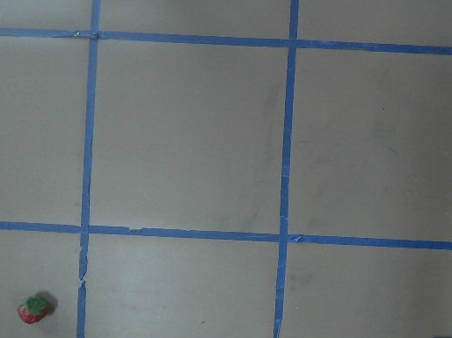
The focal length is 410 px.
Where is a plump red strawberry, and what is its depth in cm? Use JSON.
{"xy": [35, 308], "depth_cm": 48.1}
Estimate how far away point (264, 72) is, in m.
0.497
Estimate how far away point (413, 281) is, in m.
0.504
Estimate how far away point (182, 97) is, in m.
0.498
